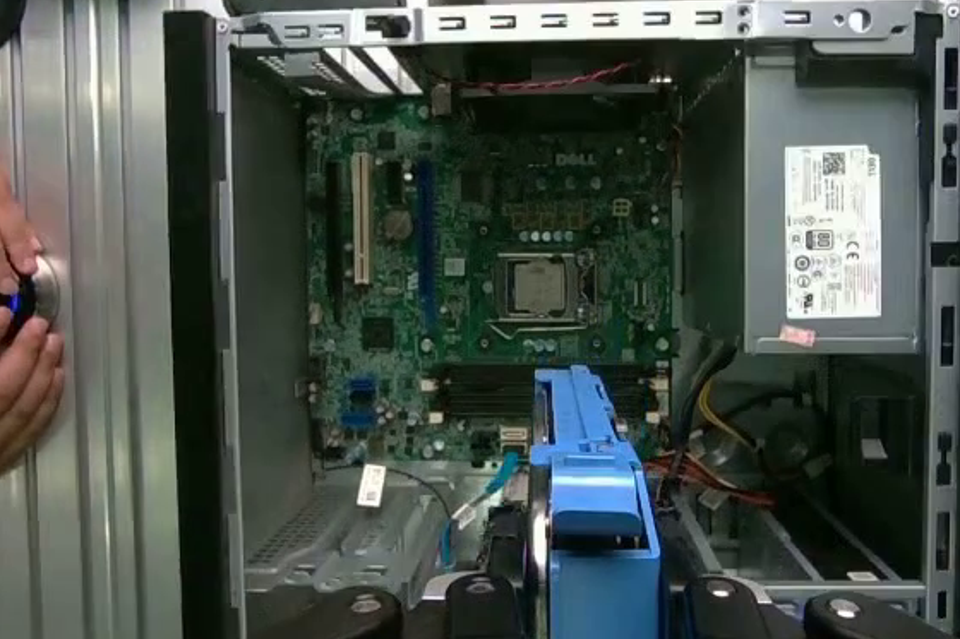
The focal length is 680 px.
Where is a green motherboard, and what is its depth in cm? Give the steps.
Pixel: (480, 257)
Opposite edges: (309, 282), (671, 278)
Size in the image = sqrt((671 - 309)**2 + (282 - 278)**2) = 362 px
Actual size ~ 24.4 cm
Distance from the camera = focal length * actual size / size in the image = 680 * 24.4 / 362 = 45.8 cm
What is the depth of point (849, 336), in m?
0.306
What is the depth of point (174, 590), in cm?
48.9
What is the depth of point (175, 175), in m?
0.300
